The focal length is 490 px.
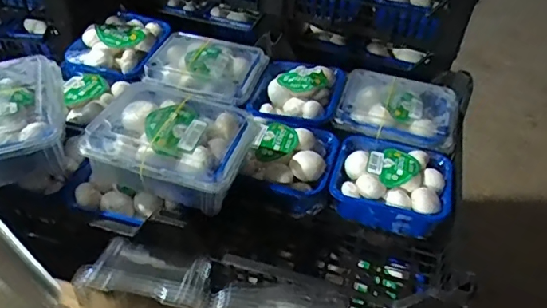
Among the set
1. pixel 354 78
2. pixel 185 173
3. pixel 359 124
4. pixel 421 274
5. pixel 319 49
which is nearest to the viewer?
pixel 185 173

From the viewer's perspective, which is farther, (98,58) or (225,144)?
(98,58)

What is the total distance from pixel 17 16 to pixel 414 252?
674mm

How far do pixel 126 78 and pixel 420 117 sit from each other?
42.5 cm

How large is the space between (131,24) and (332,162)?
0.389 m

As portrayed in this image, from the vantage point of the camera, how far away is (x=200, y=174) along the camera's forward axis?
49.4 cm

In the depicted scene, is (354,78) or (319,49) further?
(319,49)

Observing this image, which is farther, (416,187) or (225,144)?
(416,187)

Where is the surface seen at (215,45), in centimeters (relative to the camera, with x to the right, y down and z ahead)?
(-8.9, -16.6, 75.0)

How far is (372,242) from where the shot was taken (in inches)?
23.84

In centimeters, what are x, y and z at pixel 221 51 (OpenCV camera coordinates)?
(-8.0, -15.7, 74.5)

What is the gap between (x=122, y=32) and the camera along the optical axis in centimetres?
73.8

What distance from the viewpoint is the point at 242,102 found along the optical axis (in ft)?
2.301

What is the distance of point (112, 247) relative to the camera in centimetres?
52.0

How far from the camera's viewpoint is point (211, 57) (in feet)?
2.403

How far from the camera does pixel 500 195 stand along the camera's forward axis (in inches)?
93.36

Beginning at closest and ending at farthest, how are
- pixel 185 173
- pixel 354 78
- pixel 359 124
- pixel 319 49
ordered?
pixel 185 173 → pixel 359 124 → pixel 354 78 → pixel 319 49

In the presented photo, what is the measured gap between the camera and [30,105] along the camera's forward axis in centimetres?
53.6

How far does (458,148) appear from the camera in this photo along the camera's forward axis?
0.670 meters

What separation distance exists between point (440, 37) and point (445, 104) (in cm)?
11.8

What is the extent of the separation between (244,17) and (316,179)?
14.93 inches

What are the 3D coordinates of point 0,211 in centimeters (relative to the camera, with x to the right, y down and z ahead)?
(-32.6, 6.9, 58.1)

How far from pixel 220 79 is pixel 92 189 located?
0.245 meters
